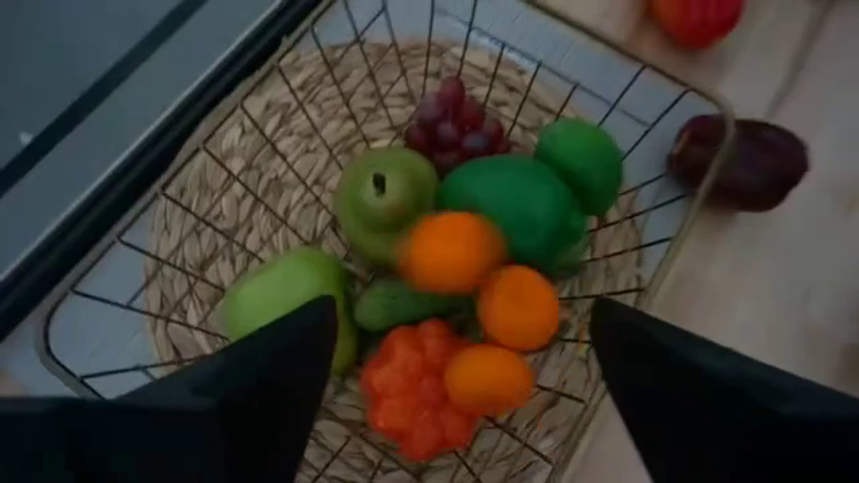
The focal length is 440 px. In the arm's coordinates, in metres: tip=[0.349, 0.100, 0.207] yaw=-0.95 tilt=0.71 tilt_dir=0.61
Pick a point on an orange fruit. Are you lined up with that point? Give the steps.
Orange fruit: at (517, 297)
Where the gripper would land, going straight down: (452, 363)
Offset right in the image: about 0.031 m
Offset up in the image: about 0.030 m
Image right, in the arm's axes = (cos(yaw), sin(yaw)) = (cos(-0.95), sin(-0.95)) = (0.582, -0.813)
Image up, in the arm's axes = (-sin(yaw), cos(yaw)) = (0.813, 0.582)
Move = offset right * image right + offset up * image up = 0.031 * (0.582, -0.813) + 0.030 * (0.813, 0.582) = (0.042, -0.008) m
New position = tip + move = (0.349, 0.100) + (0.042, -0.008) = (0.391, 0.092) m
Length of the move = sqrt(0.042^2 + (-0.008)^2) = 0.043 m
Lined up (within 0.02 m)? 0.043 >= 0.02, so no
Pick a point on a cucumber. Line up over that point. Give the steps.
Cucumber: at (392, 306)
Where the gripper would land, going straight down: (452, 363)
Offset right in the image: about -0.033 m
Offset up in the image: about 0.037 m
Image right, in the arm's axes = (cos(yaw), sin(yaw)) = (cos(-0.95), sin(-0.95)) = (0.582, -0.813)
Image up, in the arm's axes = (-sin(yaw), cos(yaw)) = (0.813, 0.582)
Move = offset right * image right + offset up * image up = -0.033 * (0.582, -0.813) + 0.037 * (0.813, 0.582) = (0.011, 0.048) m
New position = tip + move = (0.349, 0.100) + (0.011, 0.048) = (0.360, 0.148) m
Length of the move = sqrt(0.011^2 + 0.048^2) = 0.049 m
Already lined up (within 0.02 m)? 0.049 >= 0.02, so no
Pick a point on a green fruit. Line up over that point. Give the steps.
Green fruit: at (577, 148)
Where the gripper would land, going straight down: (452, 363)
Offset right in the image: about 0.074 m
Offset up in the image: about 0.121 m
Image right, in the arm's axes = (cos(yaw), sin(yaw)) = (cos(-0.95), sin(-0.95)) = (0.582, -0.813)
Image up, in the arm's axes = (-sin(yaw), cos(yaw)) = (0.813, 0.582)
Move = offset right * image right + offset up * image up = 0.074 * (0.582, -0.813) + 0.121 * (0.813, 0.582) = (0.141, 0.010) m
New position = tip + move = (0.349, 0.100) + (0.141, 0.010) = (0.490, 0.110) m
Length of the move = sqrt(0.141^2 + 0.010^2) = 0.141 m
Already lined up (within 0.02 m)? 0.141 >= 0.02, so no
